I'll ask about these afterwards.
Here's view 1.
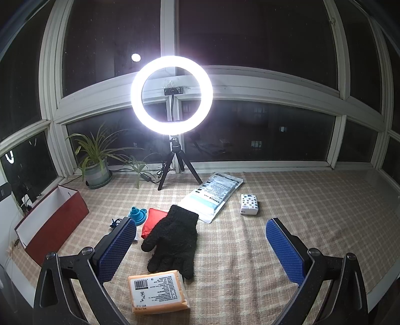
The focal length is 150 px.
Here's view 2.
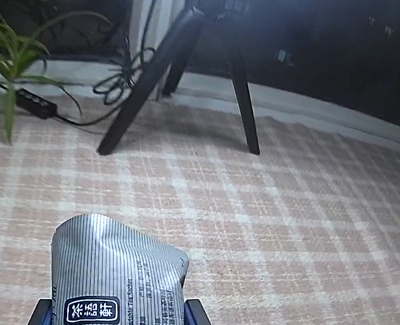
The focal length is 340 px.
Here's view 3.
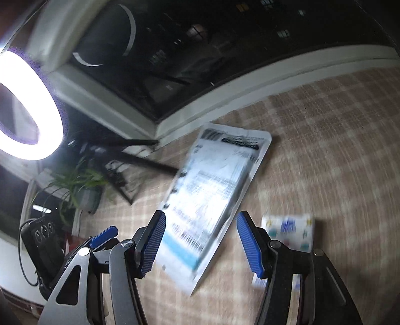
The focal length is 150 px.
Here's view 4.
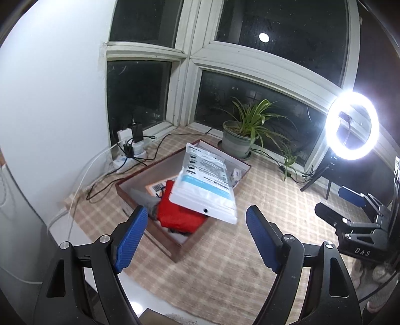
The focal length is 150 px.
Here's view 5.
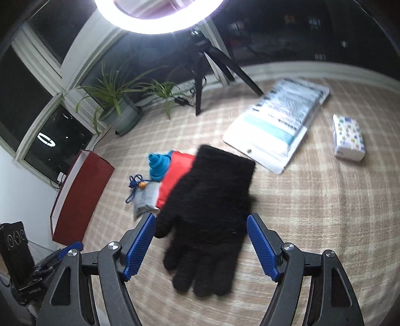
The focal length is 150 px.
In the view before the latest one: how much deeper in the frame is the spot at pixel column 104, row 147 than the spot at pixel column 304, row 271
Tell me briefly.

Roughly 13.6 centimetres farther from the camera.

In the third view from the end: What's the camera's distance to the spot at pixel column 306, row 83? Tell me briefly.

17.8 centimetres.

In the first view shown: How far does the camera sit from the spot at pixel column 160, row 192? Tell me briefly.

Roughly 56.4 centimetres.

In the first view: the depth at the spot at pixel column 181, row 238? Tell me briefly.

Looks like 34.3 centimetres.

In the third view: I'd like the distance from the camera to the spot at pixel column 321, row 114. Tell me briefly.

Approximately 15.2 centimetres.

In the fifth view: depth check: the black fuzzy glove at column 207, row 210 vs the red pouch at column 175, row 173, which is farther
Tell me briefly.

The red pouch sits farther back.

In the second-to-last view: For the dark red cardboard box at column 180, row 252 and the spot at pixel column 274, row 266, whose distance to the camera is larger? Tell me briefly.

The dark red cardboard box at column 180, row 252 lies farther out.

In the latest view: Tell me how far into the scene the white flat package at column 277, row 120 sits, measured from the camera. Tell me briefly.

22.5 centimetres or so.

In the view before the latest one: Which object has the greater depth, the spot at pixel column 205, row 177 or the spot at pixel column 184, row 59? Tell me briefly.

It's the spot at pixel column 184, row 59.

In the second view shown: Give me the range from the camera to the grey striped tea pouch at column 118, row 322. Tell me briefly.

Depth: 8.6 centimetres.

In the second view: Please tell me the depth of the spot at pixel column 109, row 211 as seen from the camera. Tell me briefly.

24.5 centimetres, roughly.

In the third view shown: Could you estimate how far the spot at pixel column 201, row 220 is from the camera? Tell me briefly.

Maybe 18.4 centimetres.

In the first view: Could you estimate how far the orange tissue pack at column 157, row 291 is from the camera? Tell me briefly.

The orange tissue pack at column 157, row 291 sits about 21.4 centimetres away.

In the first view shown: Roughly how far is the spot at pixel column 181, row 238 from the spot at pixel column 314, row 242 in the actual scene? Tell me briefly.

Straight line: 36.8 centimetres.

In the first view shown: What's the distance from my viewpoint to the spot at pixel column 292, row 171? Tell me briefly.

Approximately 66.2 centimetres.

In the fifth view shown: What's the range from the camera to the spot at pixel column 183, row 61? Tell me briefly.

38.7 centimetres.

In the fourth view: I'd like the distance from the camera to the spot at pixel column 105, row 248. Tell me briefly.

Maybe 6.4 centimetres.

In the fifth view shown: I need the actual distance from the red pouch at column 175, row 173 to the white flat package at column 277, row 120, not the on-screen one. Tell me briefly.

Looks like 19.1 centimetres.

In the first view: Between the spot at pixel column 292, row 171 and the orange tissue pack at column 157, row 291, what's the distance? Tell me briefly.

My estimate is 72.7 centimetres.

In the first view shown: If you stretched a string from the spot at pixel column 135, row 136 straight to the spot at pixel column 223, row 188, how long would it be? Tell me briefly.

45.2 centimetres or so.

